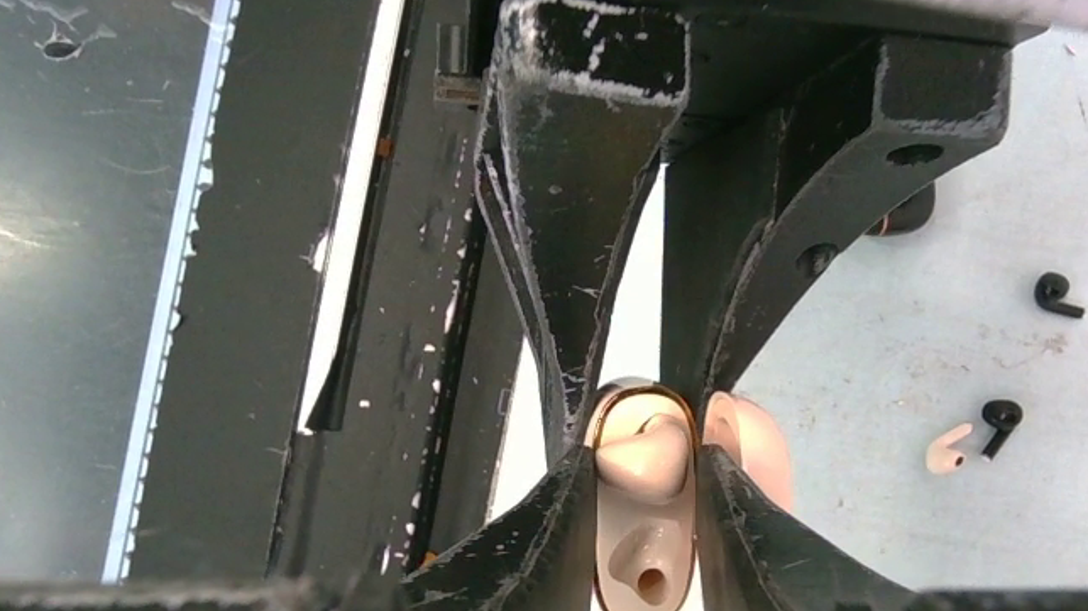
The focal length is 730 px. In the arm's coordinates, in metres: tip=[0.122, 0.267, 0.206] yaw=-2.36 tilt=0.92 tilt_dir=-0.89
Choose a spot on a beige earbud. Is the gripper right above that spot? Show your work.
Beige earbud: at (642, 456)
Going straight down, the gripper lands at: (597, 421)
Offset right in the picture ~ -0.001 m
Offset up in the picture ~ 0.001 m
Picture right, in the arm's axes = (cos(yaw), sin(yaw)) = (cos(-2.36), sin(-2.36)) = (-0.710, -0.704)
Picture up, in the arm's axes = (-sin(yaw), cos(yaw)) = (0.704, -0.710)
Move = offset right * picture right + offset up * picture up = -0.001 * (-0.710, -0.704) + 0.001 * (0.704, -0.710) = (0.001, 0.000) m
New position = tip + move = (0.122, 0.267) + (0.001, 0.000) = (0.123, 0.267) m
Length of the move = sqrt(0.001**2 + 0.000**2) = 0.001 m
Lined up (within 0.02 m)? 0.001 < 0.02, so yes
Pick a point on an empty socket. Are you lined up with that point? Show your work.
Empty socket: at (652, 584)
Going straight down, the gripper lands at: (597, 421)
Offset right in the picture ~ 0.002 m
Offset up in the picture ~ -0.029 m
Picture right, in the arm's axes = (cos(yaw), sin(yaw)) = (cos(-2.36), sin(-2.36)) = (-0.710, -0.704)
Picture up, in the arm's axes = (-sin(yaw), cos(yaw)) = (0.704, -0.710)
Move = offset right * picture right + offset up * picture up = 0.002 * (-0.710, -0.704) + (-0.029) * (0.704, -0.710) = (-0.022, 0.019) m
New position = tip + move = (0.122, 0.267) + (-0.022, 0.019) = (0.100, 0.286) m
Length of the move = sqrt((-0.022)**2 + 0.019**2) = 0.029 m
Lined up (within 0.02 m)? 0.029 >= 0.02, so no
